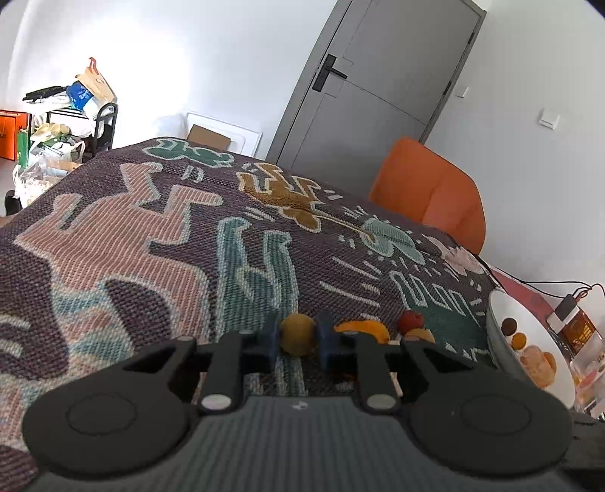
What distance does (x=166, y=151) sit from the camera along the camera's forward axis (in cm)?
34.2

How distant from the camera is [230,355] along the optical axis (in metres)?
0.084

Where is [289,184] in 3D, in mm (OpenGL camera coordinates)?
(-15, 103, -413)

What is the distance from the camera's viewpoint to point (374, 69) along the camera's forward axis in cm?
134.7

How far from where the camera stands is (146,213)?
22.3 centimetres

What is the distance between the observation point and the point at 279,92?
1.397m

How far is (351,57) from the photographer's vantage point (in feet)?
4.265

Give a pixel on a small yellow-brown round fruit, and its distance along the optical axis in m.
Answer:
[297,334], 0.151 m

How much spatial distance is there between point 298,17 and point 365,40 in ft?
1.320

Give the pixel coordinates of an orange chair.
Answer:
[427,196]

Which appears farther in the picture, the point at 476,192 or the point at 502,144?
the point at 502,144

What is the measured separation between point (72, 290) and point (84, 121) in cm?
161.1

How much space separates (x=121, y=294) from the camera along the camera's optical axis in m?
0.147

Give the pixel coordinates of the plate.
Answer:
[495,325]

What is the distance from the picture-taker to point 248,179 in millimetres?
361

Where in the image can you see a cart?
(75, 113)

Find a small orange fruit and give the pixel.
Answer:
[419, 334]

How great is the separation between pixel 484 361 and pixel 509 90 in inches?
57.96

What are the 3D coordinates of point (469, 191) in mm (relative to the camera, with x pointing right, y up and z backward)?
(572, 208, -808)

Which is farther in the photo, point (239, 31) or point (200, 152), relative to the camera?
point (239, 31)

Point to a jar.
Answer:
[578,333]

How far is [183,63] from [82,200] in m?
1.516

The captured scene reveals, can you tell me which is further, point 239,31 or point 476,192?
point 239,31
